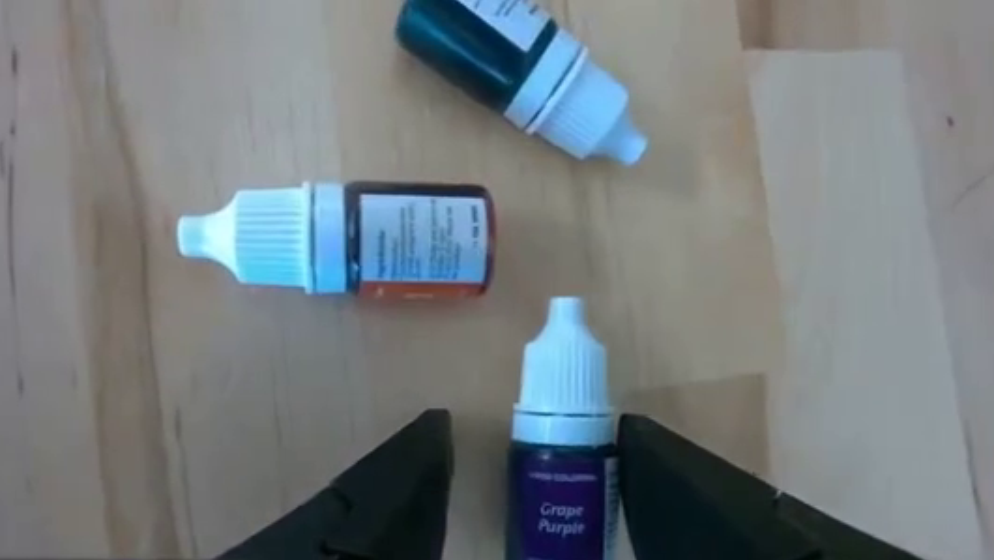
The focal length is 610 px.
The white cap located at (272, 236): move left or right to align with the gripper?

Right

Left or right: which way does the purple bottle travel to reach the white cap located at (272, 236) in this shot?

Left

In the image, does the purple bottle appear up or down from the white cap located at (272, 236)?

Down

